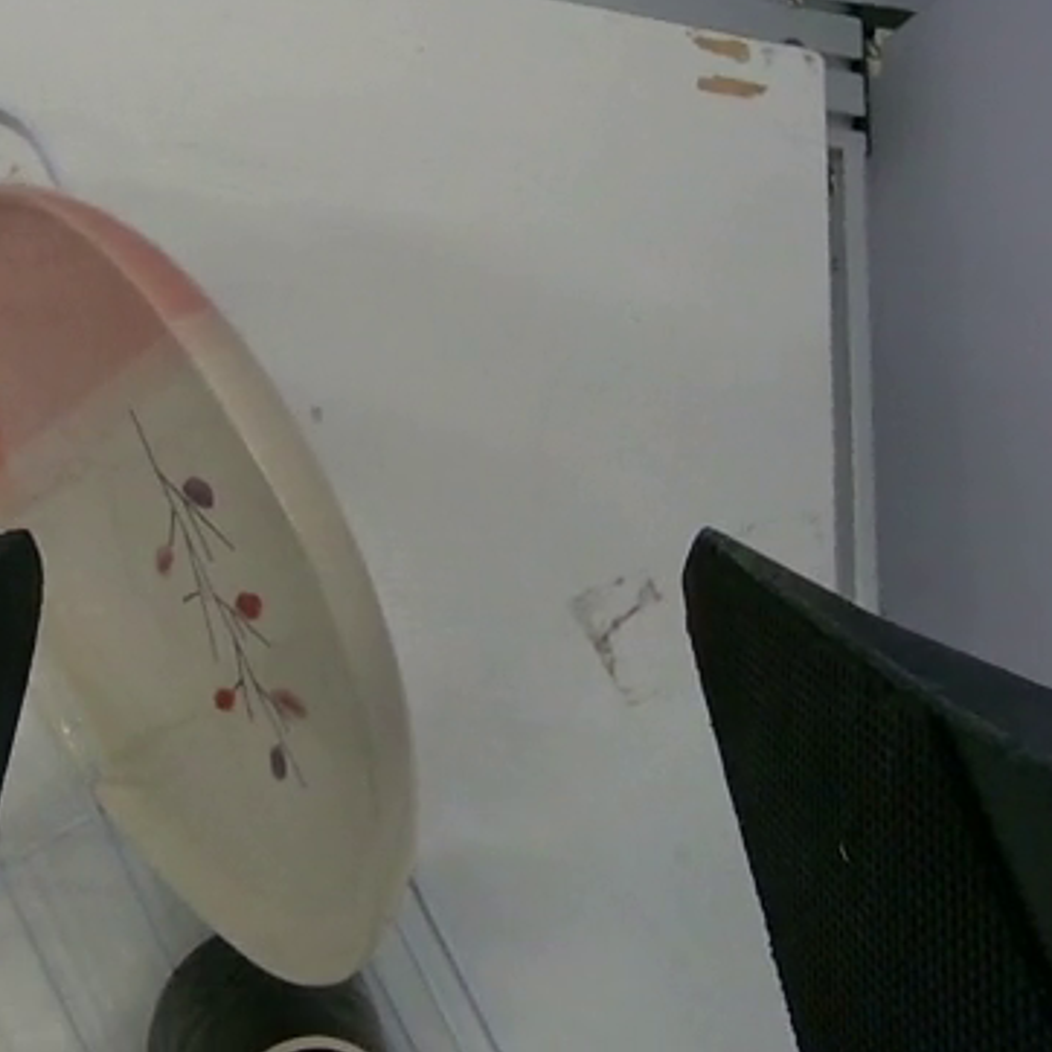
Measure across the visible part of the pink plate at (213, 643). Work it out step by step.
True size ≈ 18.9 cm
Edges: (2, 187), (353, 969)
Size in pixels = √((353 - 2)² + (969 - 187)²) = 857 px
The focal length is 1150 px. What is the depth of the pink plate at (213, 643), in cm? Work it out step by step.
Distance from the camera = focal length × true size / size in pixels = 1150 × 18.9 / 857 = 25.4 cm
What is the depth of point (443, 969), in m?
0.379
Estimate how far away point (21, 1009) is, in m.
0.351
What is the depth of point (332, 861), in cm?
24.6
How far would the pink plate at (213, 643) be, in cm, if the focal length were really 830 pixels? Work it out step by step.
Distance from the camera = focal length × true size / size in pixels = 830 × 18.9 / 857 = 18.3 cm
